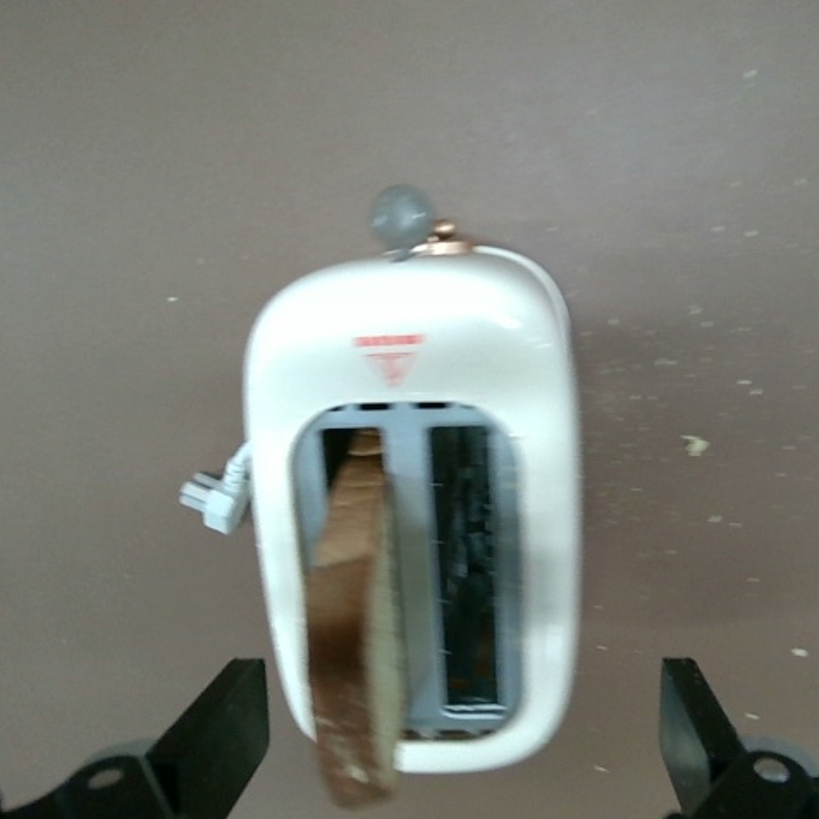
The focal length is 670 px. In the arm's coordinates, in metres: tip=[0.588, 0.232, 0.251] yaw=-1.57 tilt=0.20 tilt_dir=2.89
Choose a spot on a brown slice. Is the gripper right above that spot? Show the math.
Brown slice: at (355, 640)
Spot straight below the gripper: (494, 508)
Offset right in the picture: about -0.038 m
Offset up in the picture: about -0.014 m
Picture right, in the arm's axes = (cos(yaw), sin(yaw)) = (cos(-1.57), sin(-1.57)) = (0.001, -1.000)
Picture up, in the arm's axes = (-sin(yaw), cos(yaw)) = (1.000, 0.001)
Move = offset right * picture right + offset up * picture up = -0.038 * (0.001, -1.000) + (-0.014) * (1.000, 0.001) = (-0.014, 0.038) m
New position = tip + move = (0.588, 0.232) + (-0.014, 0.038) = (0.574, 0.270) m
Distance to move = sqrt((-0.014)^2 + 0.038^2) = 0.040 m
Lined up (within 0.02 m)? 0.040 >= 0.02, so no
